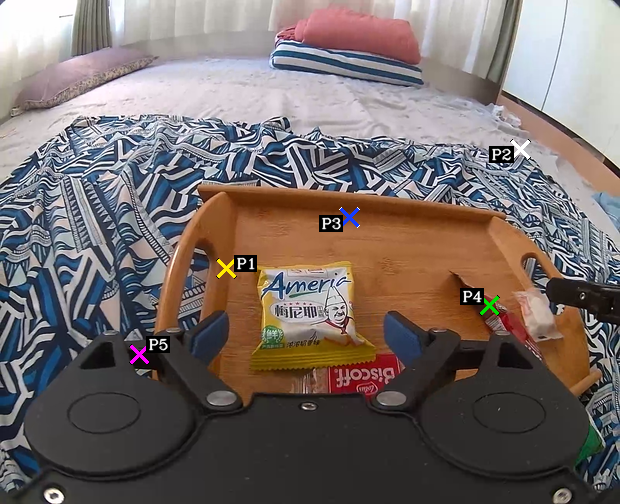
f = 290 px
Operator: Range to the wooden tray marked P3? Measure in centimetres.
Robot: 28.8
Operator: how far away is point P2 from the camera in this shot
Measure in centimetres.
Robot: 69.1
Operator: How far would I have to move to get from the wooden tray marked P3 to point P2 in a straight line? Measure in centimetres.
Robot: 79.2
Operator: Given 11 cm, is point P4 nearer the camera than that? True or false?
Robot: false
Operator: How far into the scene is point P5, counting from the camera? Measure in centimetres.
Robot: 8.1
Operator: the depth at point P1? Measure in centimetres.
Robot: 21.9
